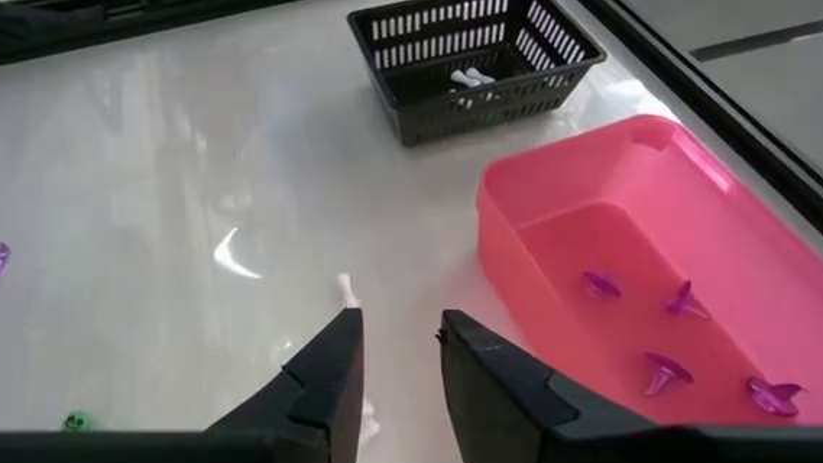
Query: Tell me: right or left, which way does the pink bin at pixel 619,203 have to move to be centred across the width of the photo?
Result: left
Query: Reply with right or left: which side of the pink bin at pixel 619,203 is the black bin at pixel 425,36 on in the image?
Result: left
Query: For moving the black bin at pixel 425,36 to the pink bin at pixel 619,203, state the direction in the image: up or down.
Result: down
